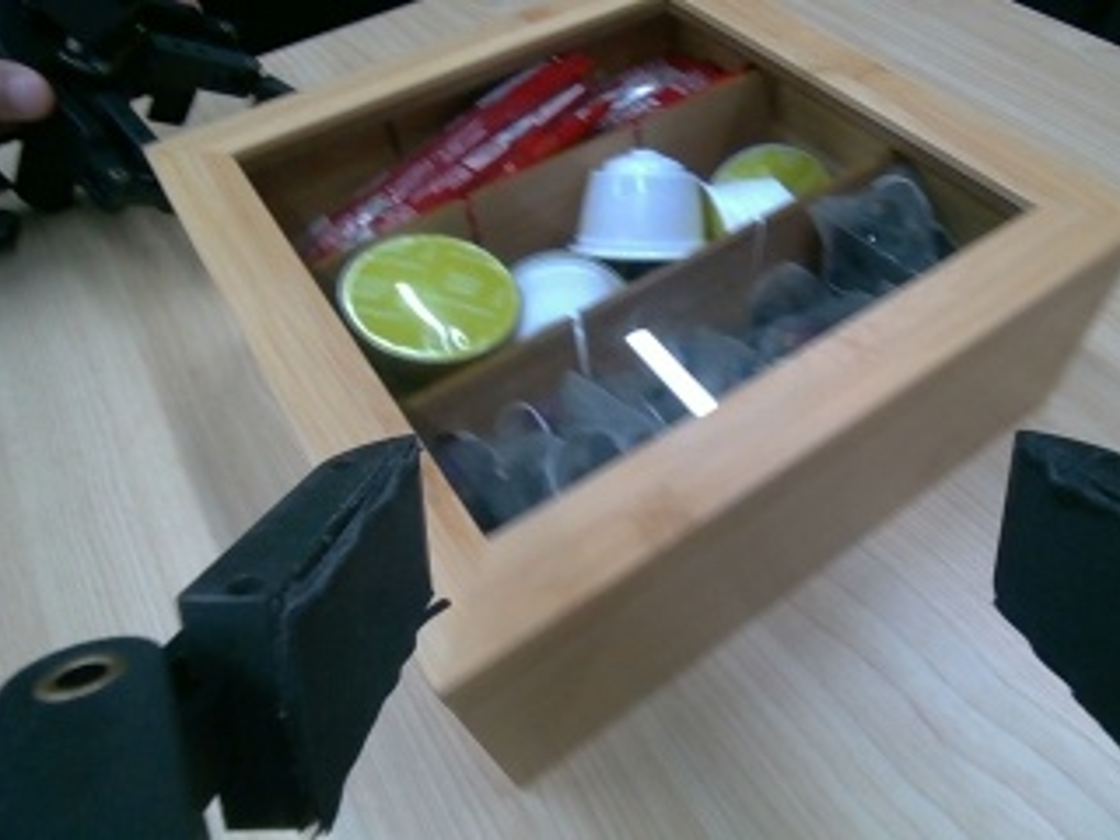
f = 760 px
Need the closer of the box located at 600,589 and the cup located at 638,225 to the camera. box
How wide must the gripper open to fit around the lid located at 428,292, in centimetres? 5.3
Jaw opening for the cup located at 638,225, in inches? 1.6
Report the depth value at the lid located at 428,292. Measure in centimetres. 23.4
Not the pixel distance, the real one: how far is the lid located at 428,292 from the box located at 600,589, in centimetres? 12.0
